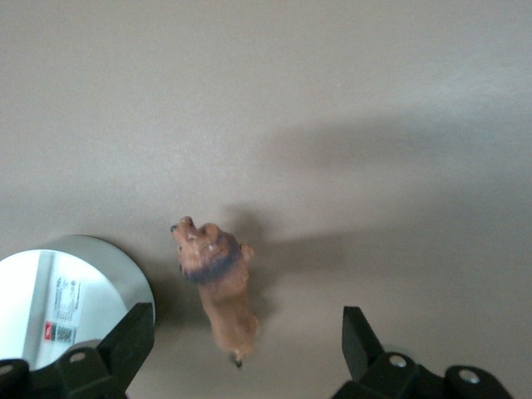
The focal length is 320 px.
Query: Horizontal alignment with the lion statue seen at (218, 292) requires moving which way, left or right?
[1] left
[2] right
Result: 1
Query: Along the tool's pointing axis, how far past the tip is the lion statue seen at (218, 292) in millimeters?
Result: 18 millimeters.
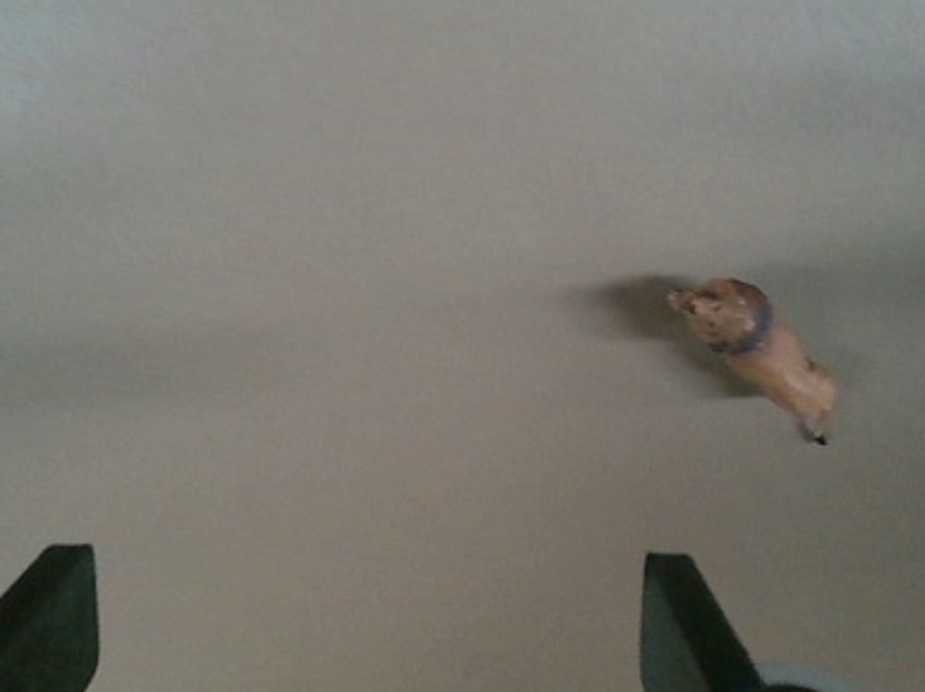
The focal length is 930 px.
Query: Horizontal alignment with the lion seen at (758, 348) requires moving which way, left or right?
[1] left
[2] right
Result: 2
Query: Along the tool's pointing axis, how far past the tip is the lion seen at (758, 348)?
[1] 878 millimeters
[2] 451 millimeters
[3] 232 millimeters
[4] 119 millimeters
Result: 3
